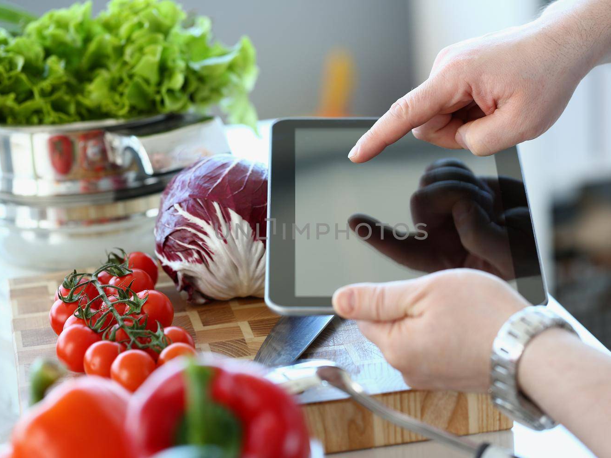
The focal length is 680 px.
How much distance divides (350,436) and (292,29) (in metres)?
3.00

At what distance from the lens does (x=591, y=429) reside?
513 millimetres

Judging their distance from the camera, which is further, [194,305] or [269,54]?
[269,54]

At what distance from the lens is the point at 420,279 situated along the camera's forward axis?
22.9 inches

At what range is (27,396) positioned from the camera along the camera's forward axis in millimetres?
677

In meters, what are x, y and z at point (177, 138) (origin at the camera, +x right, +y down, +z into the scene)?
(-0.22, -0.15, 1.16)

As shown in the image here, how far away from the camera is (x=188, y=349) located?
643mm

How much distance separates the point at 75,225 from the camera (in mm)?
1163

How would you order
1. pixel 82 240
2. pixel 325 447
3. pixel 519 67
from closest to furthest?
1. pixel 325 447
2. pixel 519 67
3. pixel 82 240

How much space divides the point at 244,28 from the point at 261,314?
106 inches

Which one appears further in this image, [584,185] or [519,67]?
[584,185]

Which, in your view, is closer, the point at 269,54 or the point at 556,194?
the point at 556,194

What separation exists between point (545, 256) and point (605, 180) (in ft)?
1.23

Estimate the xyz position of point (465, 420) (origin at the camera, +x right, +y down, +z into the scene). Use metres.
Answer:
(0.16, 0.19, 0.67)

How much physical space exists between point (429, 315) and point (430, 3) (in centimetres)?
318

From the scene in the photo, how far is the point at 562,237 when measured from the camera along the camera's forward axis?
2.68 metres

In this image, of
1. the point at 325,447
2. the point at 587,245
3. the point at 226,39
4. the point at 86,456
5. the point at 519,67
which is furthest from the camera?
the point at 226,39

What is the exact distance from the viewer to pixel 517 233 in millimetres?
766

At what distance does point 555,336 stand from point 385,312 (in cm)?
14

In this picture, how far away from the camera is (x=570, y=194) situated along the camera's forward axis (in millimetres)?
2709

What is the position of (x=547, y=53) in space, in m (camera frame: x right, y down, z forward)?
(0.29, -0.21, 0.82)

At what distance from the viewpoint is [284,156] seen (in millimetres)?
841

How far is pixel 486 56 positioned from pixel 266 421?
590mm
